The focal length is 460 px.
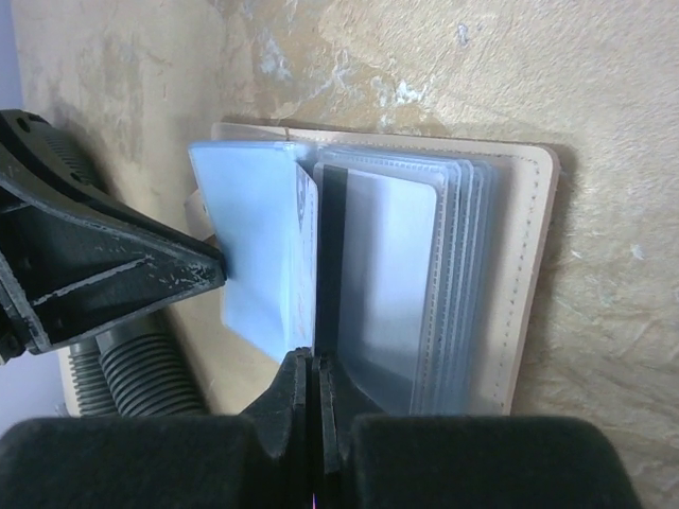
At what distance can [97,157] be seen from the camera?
36.8cm

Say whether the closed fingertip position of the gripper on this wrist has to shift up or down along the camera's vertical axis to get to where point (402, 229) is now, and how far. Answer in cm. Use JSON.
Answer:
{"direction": "up", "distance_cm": 4.4}

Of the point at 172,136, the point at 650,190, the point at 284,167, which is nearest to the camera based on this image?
the point at 650,190

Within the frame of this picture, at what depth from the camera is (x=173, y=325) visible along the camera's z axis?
11.81 inches

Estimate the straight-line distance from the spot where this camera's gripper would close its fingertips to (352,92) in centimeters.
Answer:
9.3

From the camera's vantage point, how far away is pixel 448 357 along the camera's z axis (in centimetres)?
12.5

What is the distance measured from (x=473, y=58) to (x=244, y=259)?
12.3 cm

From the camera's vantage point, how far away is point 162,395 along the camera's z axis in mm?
263

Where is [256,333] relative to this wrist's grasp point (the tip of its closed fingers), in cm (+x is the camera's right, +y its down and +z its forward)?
(-3.0, -0.2, 6.3)

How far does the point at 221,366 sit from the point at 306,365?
0.144 meters

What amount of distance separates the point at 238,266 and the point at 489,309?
121 mm

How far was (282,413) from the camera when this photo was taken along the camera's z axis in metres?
0.091

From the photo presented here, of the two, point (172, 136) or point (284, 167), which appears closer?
point (284, 167)

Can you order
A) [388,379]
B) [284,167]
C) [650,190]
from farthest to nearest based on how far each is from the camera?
[284,167], [388,379], [650,190]

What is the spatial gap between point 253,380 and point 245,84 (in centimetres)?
14.3

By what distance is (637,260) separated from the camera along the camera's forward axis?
0.335 ft

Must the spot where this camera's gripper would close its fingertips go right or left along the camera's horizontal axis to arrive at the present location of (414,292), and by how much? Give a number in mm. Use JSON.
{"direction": "right", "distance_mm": 28}

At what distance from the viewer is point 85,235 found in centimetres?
18.9

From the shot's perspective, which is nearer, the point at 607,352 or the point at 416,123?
the point at 607,352

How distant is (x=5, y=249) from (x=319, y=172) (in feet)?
0.432

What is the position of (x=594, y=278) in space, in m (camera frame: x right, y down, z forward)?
(0.059, 0.006, 0.109)

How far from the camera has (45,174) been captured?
0.193 m

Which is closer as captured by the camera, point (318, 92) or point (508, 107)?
point (508, 107)

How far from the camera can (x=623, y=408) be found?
0.356 feet

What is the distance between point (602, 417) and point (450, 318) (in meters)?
0.042

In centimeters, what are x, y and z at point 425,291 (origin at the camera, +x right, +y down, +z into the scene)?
(2.2, 1.0, 12.1)

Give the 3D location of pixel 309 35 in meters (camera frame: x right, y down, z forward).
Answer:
(-0.011, -0.079, 0.166)
